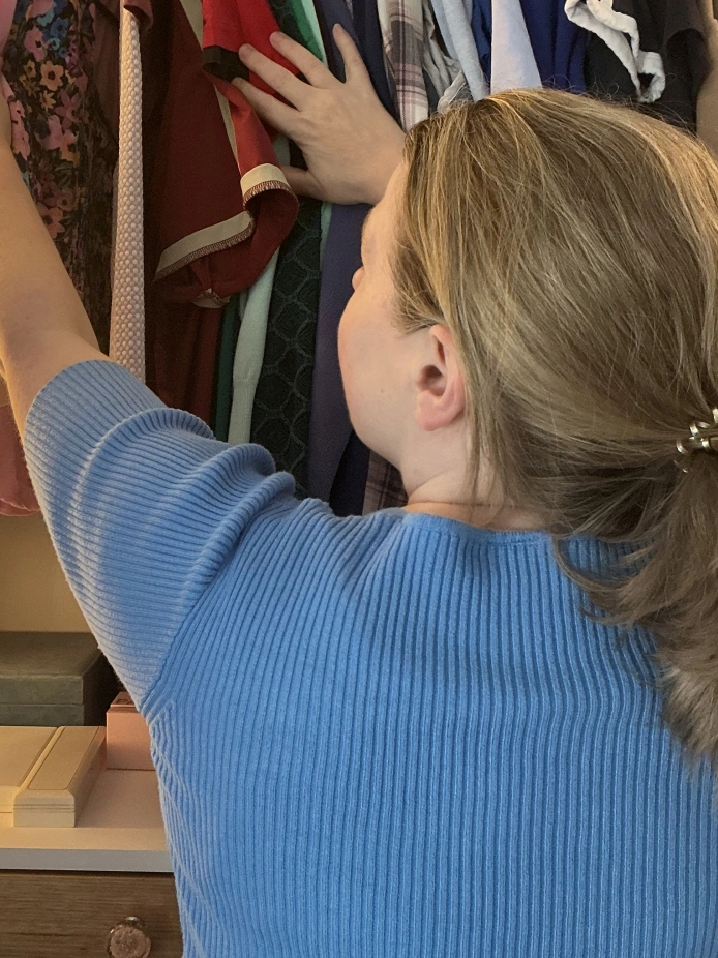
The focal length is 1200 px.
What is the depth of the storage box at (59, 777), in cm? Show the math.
Endpoints: (86, 726), (37, 826)
Real span ≈ 11.8 cm
Span in pixels = √((86 - 37)² + (826 - 726)²) = 111 px
Depth = focal length · real span / span in pixels = 1200 · 11.8 / 111 = 127.6 cm
